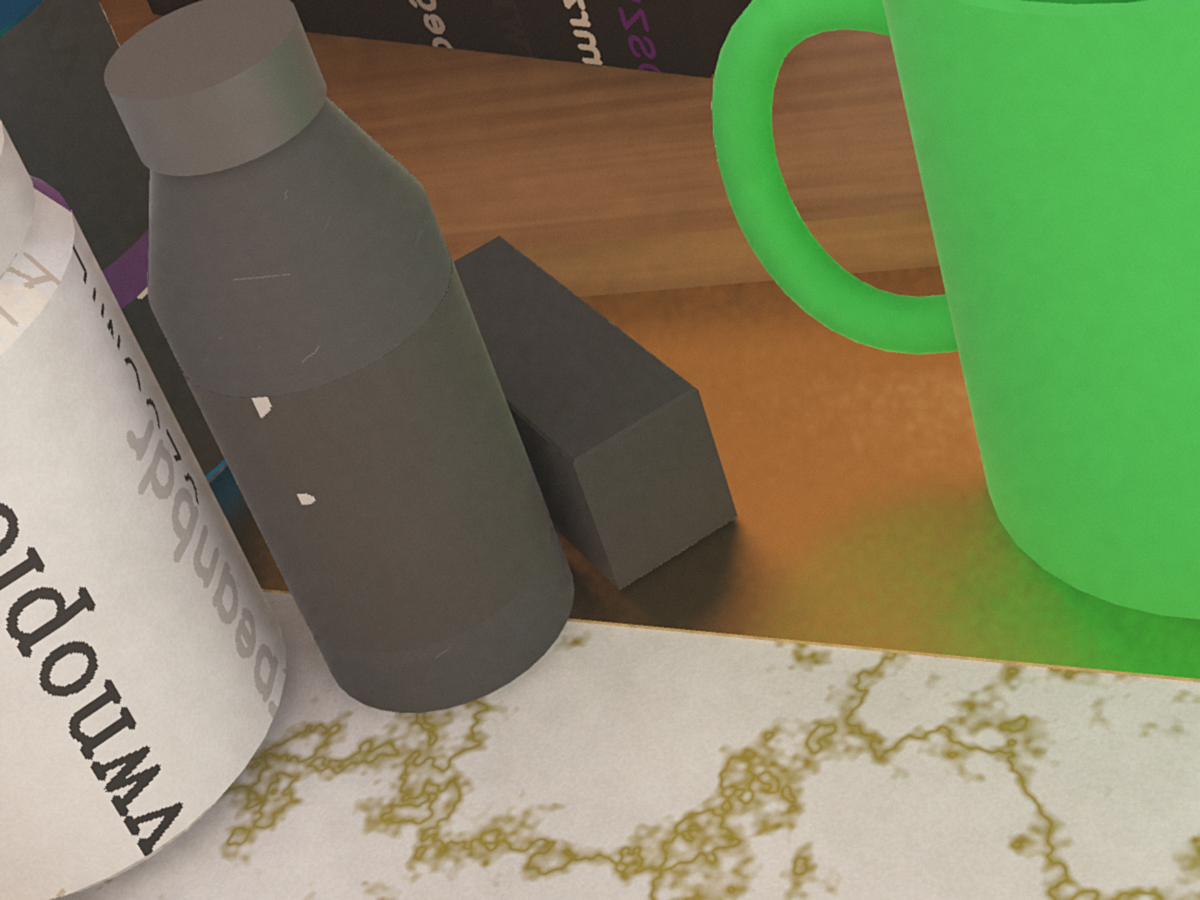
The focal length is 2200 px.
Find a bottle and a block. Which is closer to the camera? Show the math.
Bottle: pixel (337, 363), depth ≈ 33.2 cm
Block: pixel (597, 419), depth ≈ 37.6 cm
Comparison: 33.2 < 37.6
Answer: bottle
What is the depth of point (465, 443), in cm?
35.2
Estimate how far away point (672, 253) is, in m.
0.449
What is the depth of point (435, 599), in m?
0.362
